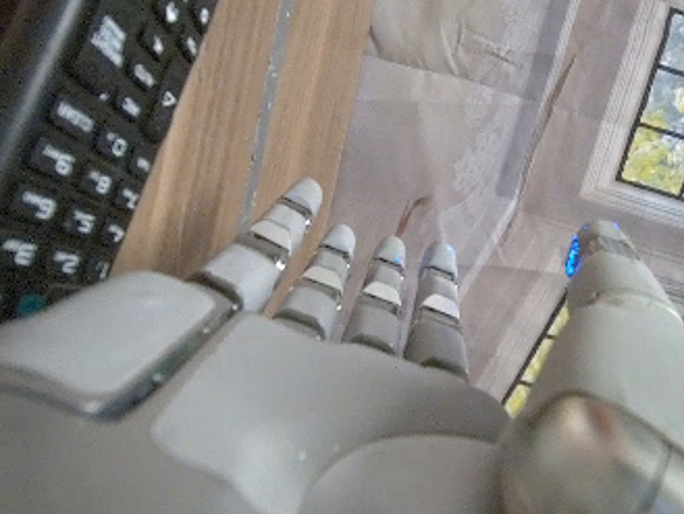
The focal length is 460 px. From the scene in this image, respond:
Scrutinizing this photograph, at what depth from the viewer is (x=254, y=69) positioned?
220 mm

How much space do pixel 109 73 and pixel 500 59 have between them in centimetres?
43.9

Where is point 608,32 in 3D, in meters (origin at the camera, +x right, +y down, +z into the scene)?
(0.269, -0.209, 0.427)

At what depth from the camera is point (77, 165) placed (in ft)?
0.34

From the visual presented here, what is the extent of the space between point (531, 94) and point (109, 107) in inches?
17.38

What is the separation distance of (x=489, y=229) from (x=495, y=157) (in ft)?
0.23

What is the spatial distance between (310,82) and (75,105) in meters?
0.23

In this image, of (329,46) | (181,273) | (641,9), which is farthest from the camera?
(641,9)

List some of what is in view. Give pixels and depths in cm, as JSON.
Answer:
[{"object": "remote", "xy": [67, 113], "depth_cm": 9.5}]

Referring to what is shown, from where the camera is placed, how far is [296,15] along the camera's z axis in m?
0.26

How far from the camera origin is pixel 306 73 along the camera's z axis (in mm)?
299

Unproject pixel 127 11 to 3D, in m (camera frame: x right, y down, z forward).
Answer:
(-0.043, -0.047, 0.100)

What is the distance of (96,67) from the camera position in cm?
9.7

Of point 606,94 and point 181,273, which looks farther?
point 606,94

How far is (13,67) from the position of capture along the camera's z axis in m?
0.09

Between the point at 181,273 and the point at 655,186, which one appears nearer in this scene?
the point at 181,273

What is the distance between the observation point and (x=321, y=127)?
0.38 metres

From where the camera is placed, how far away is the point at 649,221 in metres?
0.45
